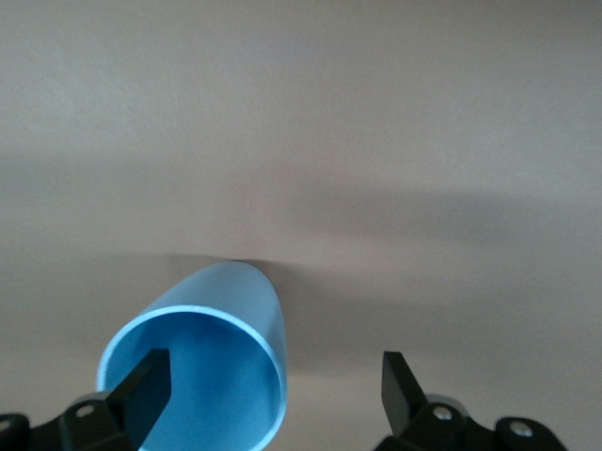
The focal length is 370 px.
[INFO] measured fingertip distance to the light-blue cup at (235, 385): 57 mm
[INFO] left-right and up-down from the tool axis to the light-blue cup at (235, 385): left: 27 mm and down: 34 mm
